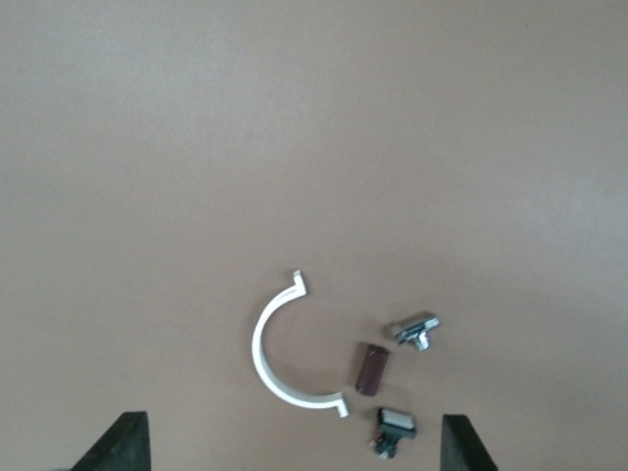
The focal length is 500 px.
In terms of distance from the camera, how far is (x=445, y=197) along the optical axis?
61.5 centimetres

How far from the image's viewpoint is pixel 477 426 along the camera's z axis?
65.7cm

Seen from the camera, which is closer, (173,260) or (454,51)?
(454,51)

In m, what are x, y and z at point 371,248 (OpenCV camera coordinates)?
(0.073, 0.017, 0.626)

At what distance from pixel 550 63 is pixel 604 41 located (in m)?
0.07

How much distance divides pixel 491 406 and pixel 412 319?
16.6 cm

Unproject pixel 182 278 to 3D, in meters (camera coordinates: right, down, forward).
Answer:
(-0.168, 0.055, 0.636)

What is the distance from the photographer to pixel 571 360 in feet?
2.10

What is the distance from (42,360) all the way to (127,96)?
14.25 inches

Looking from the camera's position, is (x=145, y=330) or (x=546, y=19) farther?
(x=145, y=330)

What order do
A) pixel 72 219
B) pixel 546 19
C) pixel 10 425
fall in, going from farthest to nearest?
1. pixel 10 425
2. pixel 72 219
3. pixel 546 19

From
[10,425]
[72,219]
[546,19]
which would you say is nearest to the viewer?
[546,19]

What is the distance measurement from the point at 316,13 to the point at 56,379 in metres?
0.57

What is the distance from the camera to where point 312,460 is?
669 millimetres

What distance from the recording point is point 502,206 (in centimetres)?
61.5

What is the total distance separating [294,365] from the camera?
65.0 centimetres

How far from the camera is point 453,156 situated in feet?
1.99

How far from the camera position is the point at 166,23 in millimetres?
594

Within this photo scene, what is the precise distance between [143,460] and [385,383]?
538mm

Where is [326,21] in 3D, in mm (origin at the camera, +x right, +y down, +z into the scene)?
(15, -251, 590)

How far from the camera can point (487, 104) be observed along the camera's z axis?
59.8 centimetres

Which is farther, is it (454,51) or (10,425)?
(10,425)

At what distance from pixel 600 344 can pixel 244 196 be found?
0.50 metres
